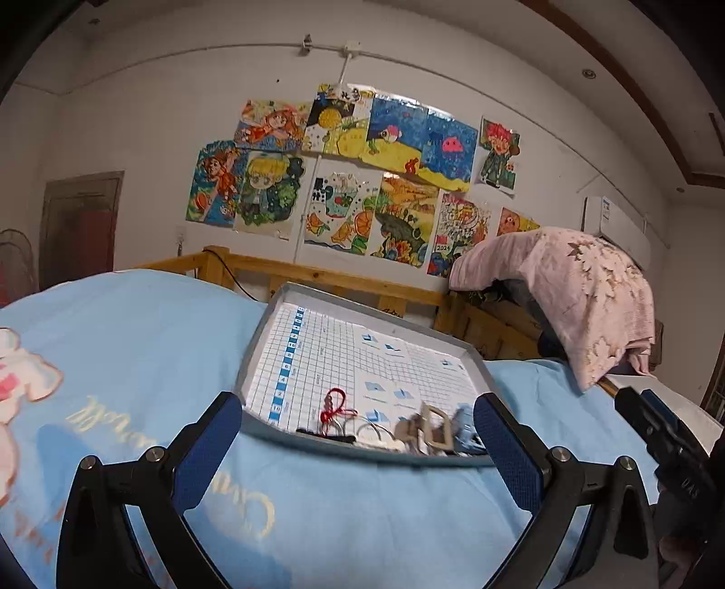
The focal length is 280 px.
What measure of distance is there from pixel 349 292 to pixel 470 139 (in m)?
0.908

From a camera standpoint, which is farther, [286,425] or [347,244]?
[347,244]

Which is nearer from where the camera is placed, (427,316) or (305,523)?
(305,523)

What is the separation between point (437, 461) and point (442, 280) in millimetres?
1040

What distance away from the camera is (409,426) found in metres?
0.285

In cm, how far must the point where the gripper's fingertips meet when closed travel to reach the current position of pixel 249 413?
13.0

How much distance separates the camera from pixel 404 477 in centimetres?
24.1

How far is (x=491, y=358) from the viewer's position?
0.897 metres

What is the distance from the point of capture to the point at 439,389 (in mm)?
386

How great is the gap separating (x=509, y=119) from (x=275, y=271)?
1364 mm

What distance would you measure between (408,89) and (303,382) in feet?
4.233

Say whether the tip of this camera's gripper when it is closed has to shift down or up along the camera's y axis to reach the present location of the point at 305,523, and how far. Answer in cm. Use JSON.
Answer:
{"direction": "down", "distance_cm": 12.2}

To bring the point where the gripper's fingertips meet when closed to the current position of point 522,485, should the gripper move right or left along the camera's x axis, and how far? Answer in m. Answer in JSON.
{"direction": "right", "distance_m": 0.051}

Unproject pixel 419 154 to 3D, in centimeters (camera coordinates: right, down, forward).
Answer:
(26.3, -69.2, 102.7)

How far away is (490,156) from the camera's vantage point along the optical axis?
1.047 m

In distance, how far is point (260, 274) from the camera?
1089 mm

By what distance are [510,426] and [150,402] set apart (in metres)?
0.253

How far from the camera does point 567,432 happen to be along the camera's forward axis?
0.303 m

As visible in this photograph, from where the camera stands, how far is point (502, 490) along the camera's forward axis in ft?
0.782

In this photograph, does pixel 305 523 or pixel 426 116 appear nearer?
pixel 305 523

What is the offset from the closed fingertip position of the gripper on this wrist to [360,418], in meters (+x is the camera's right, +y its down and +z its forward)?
(0.002, 0.074, 0.155)

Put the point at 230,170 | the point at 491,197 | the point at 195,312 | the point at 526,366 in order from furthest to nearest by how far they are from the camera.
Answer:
1. the point at 491,197
2. the point at 230,170
3. the point at 526,366
4. the point at 195,312

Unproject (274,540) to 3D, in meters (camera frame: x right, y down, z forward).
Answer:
(-0.060, 0.162, 0.147)

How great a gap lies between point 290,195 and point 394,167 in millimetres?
445

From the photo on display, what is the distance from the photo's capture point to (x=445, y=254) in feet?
3.834

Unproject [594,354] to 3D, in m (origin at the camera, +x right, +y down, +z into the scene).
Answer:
(0.474, 0.077, 0.406)

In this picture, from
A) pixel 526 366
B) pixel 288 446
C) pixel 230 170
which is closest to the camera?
pixel 288 446
